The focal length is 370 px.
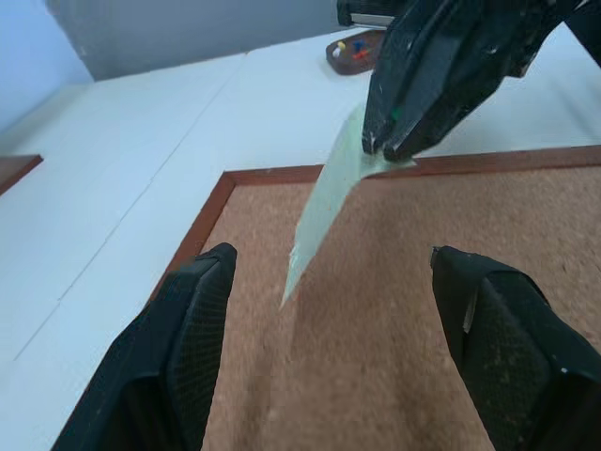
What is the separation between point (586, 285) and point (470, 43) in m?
0.131

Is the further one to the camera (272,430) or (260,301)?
(260,301)

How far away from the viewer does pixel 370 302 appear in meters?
0.186

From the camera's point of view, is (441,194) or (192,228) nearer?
(441,194)

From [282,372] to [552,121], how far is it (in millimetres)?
258

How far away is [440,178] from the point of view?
9.33 inches

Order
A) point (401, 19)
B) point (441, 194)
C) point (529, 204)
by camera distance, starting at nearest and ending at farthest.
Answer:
point (401, 19)
point (529, 204)
point (441, 194)

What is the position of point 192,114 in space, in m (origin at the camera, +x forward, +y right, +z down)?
(0.437, -0.127, -0.136)

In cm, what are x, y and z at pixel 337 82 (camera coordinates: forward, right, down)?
(40.5, 4.0, -16.1)

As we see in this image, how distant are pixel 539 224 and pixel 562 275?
3.4cm

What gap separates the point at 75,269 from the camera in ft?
0.885

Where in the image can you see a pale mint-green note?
(329, 202)

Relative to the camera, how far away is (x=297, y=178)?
0.277 metres

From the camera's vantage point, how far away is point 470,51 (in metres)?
0.091

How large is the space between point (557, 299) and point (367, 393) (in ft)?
0.306

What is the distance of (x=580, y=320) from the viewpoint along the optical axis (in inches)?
6.02

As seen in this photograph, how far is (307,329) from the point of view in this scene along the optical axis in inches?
7.23

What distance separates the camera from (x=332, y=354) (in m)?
0.171
